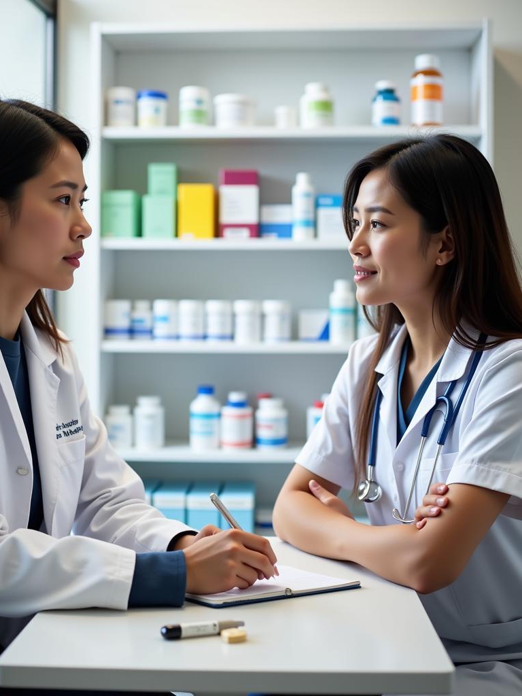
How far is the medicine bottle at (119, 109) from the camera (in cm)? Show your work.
Opposite edges: (121, 86), (121, 127)
Actual size: about 14.0 cm
Size in pixels = 127 - 86 = 41 px
Focal length: about 760 px
Distance from the camera = focal length * actual size / size in pixels = 760 * 14.0 / 41 = 259.5 cm
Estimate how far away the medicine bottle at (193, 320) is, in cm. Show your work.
Opposite edges: (190, 299), (192, 340)
Actual size: about 13.6 cm
Size in pixels = sqrt((192 - 190)^2 + (340 - 299)^2) = 41 px
Distance from the camera = focal length * actual size / size in pixels = 760 * 13.6 / 41 = 252.1 cm
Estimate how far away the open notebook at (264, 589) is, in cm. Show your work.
Opposite edges: (187, 601), (345, 579)
Actual size: about 22.0 cm
Size in pixels = sqrt((345 - 187)^2 + (601 - 579)^2) = 160 px
Distance from the camera = focal length * actual size / size in pixels = 760 * 22.0 / 160 = 104.5 cm
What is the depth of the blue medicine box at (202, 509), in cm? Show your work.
Opposite edges: (199, 483), (199, 530)
Actual size: about 15.4 cm
Size in pixels = 530 - 483 = 47 px
Distance from the camera = focal length * actual size / size in pixels = 760 * 15.4 / 47 = 249.0 cm
